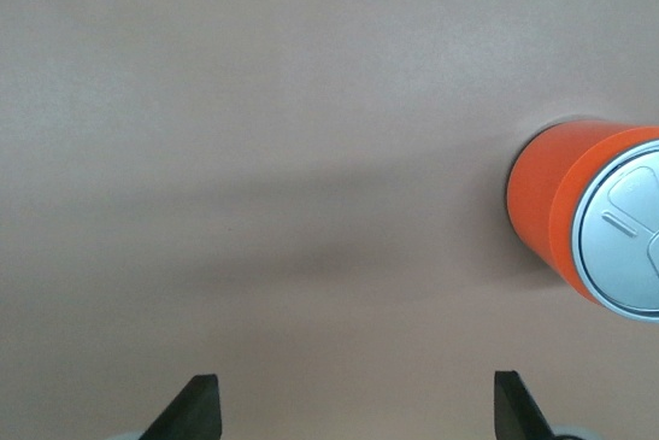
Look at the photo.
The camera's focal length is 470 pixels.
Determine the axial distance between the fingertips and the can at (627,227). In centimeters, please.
23.6
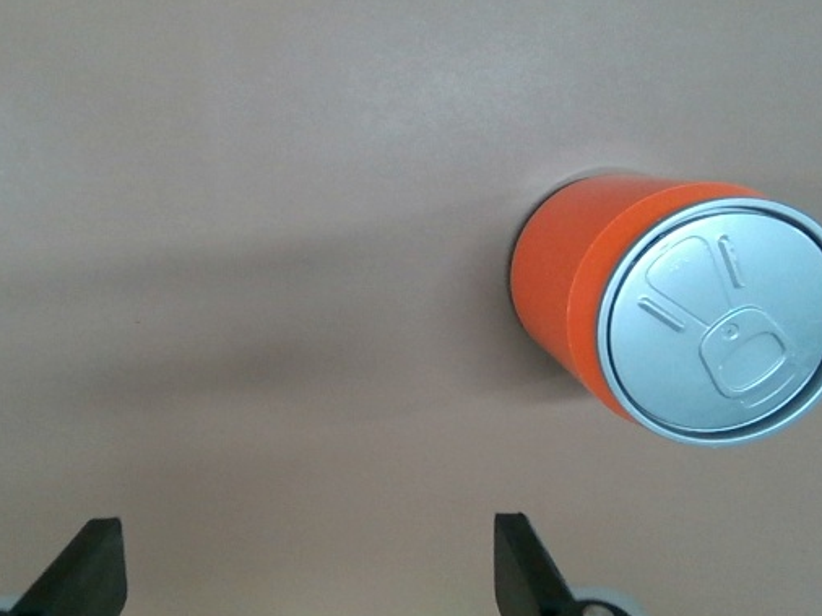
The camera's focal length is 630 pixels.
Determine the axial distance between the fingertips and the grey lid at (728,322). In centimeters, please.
23.4
